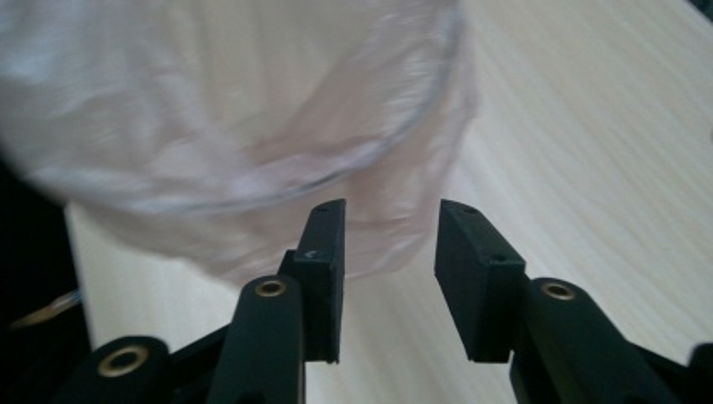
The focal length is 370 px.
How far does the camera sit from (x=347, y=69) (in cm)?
31.9

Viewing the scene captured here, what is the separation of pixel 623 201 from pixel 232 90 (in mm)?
330

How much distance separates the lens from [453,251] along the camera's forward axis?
0.091m

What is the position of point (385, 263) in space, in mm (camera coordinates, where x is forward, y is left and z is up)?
(257, -21, -43)

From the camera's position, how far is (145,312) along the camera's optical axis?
23.8 centimetres

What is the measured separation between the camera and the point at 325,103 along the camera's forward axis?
306mm

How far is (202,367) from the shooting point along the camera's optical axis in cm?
6.3

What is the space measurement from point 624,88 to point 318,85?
0.277 meters

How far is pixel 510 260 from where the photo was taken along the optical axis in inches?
2.85

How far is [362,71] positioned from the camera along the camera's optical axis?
31.8 cm

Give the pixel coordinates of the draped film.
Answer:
(278,169)

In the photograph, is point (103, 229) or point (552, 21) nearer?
point (103, 229)

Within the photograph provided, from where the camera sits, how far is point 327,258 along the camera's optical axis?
75 mm

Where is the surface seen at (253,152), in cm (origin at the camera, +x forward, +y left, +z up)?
(28.8, 8.1, 3.9)

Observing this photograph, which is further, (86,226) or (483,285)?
(86,226)

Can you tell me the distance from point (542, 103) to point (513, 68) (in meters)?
0.043

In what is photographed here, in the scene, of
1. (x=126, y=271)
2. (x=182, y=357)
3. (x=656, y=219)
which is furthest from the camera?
(x=656, y=219)

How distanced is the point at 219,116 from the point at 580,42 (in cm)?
34.2
